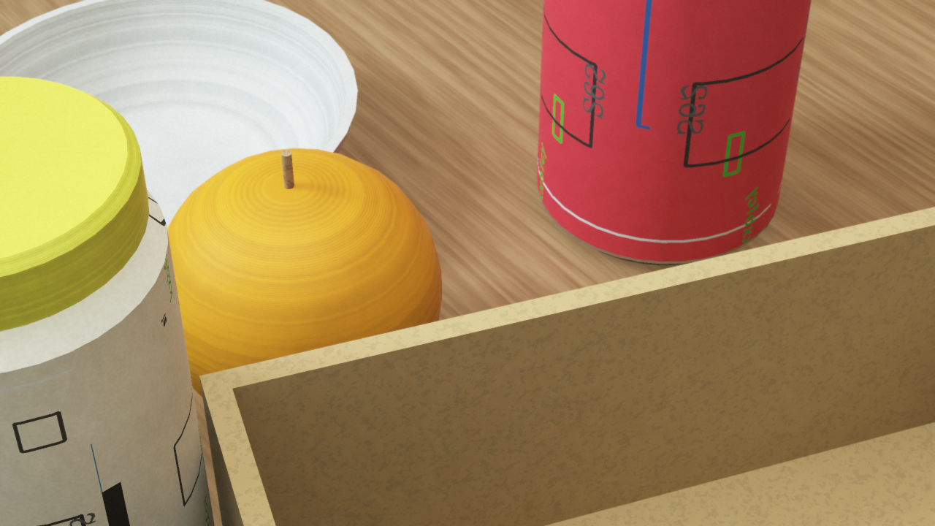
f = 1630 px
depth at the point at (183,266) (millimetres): 396
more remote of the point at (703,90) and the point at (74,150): point at (703,90)
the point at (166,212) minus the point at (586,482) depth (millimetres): 95
